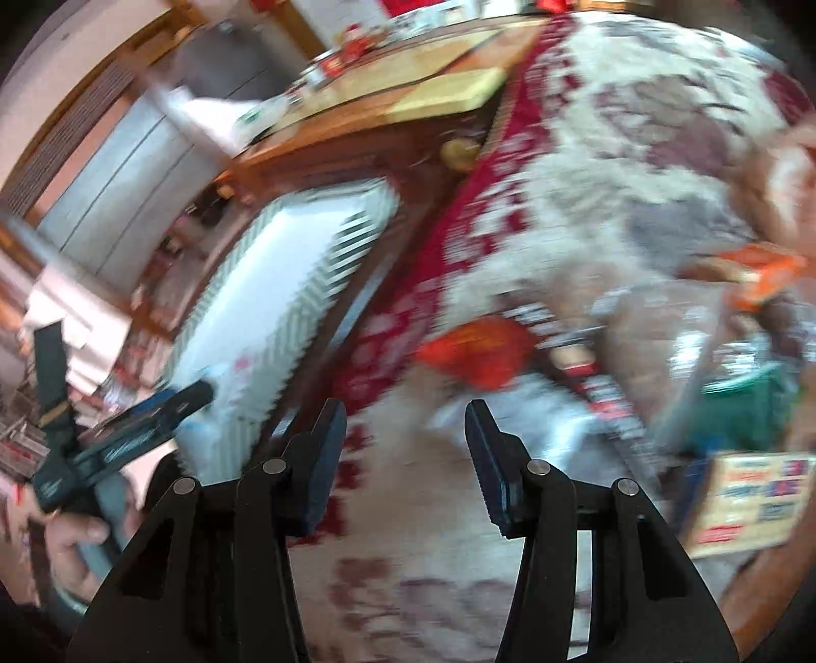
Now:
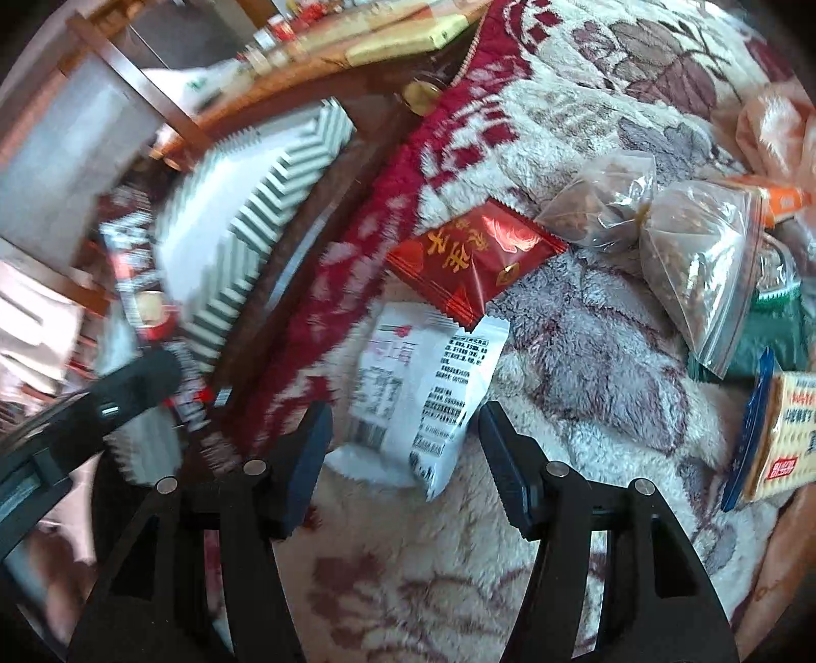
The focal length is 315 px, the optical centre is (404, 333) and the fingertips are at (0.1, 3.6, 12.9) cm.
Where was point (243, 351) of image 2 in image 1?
[302, 395]
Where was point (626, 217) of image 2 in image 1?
[602, 323]
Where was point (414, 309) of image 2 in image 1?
[438, 387]
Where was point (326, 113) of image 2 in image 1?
[372, 188]
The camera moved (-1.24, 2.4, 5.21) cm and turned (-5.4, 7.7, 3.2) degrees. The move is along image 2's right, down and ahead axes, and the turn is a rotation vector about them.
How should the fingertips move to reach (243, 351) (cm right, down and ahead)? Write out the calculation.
Match in image 1: (302, 395)
Lens distortion: too large to triangulate
Estimated depth ~ 18.5 cm
Right of the camera ~ -10.4 cm
Down from the camera ~ 1.2 cm
From the fingertips = (right, down, depth) - fingertips = (-10.4, 1.2, 18.5) - (0.1, 3.6, 12.9) = (-10.5, -2.4, 5.6) cm
Between the fingers? no
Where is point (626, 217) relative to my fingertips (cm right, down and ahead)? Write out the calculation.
Match in image 1: (602, 323)
Lens distortion: too large to triangulate
Estimated depth ~ 10.8 cm
Right of the camera ~ 9.9 cm
Down from the camera ~ -5.2 cm
From the fingertips = (right, down, depth) - fingertips = (9.9, -5.2, 10.8) - (0.1, 3.6, 12.9) = (9.8, -8.8, -2.1) cm
Between the fingers? no
